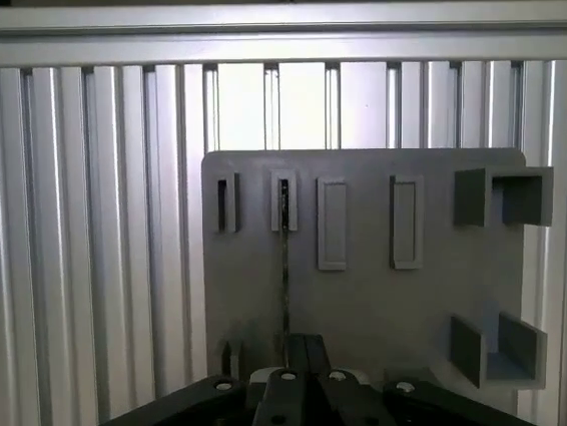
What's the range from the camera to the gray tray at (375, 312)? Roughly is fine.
About 10 inches.
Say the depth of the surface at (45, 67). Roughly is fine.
About 10 inches.
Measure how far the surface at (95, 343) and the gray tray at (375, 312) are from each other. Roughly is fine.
About 7 inches.
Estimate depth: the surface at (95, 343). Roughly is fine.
About 10 inches.
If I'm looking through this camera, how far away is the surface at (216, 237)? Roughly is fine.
About 10 inches.
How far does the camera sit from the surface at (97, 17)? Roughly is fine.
About 10 inches.
